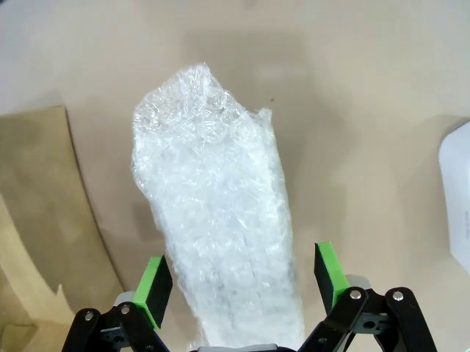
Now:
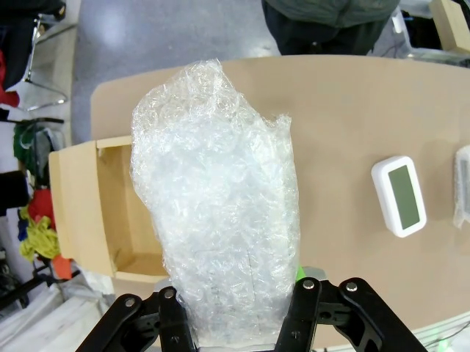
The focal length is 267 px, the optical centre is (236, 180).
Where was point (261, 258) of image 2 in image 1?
moved
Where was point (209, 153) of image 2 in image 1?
moved
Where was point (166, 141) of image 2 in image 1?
moved
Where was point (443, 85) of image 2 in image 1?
out of view
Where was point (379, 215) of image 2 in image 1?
[443, 235]
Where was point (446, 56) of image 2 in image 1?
out of view
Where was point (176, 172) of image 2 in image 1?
moved
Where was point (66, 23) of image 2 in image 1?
out of view
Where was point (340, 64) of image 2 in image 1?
out of view
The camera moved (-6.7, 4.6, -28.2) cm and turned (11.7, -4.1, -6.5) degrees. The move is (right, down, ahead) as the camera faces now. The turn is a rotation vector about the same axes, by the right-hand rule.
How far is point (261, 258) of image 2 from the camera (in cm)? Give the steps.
Match in image 1: it moved, so can't triangulate
Depth by eye ≈ 9.7 cm
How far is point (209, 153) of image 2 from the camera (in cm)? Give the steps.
Match in image 1: it moved, so can't triangulate
Depth by eye ≈ 8.7 cm
